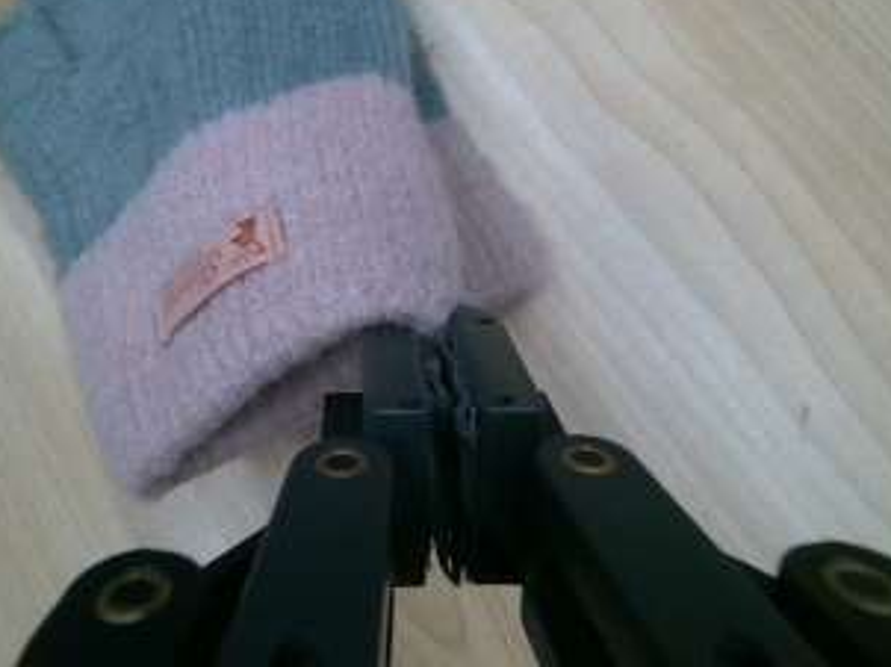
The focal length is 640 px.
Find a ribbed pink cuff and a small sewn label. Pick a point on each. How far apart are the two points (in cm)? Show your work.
Ribbed pink cuff: at (320, 154), depth: about 13.9 cm
Small sewn label: at (246, 246), depth: about 13.3 cm
Difference across the image: about 2.5 cm
Depth difference = 13.9 - 13.3 = 0.6 cm
Distance = sqrt(difference across the image^2 + depth difference^2) = sqrt(2.5^2 + 0.6^2) = 2.6 cm
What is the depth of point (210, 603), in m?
0.057
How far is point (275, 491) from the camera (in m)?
0.161
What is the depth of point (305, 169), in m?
0.138
